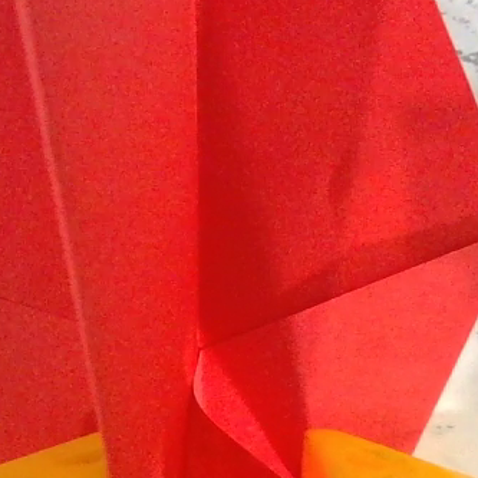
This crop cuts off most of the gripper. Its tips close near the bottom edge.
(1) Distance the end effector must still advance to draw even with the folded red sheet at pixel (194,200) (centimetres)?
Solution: Ignoring sideways offset, the folded red sheet at pixel (194,200) is ahead of the fingertips along the gripper's pointing direction by 1.3 centimetres.
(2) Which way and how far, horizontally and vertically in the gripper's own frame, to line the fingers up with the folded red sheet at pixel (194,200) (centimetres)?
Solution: To center the folded red sheet at pixel (194,200) on the tool axis, the gripper moves 0.5 centimetres to the left and 4.1 centimetres up.
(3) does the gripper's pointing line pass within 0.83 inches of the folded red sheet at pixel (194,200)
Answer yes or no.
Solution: no
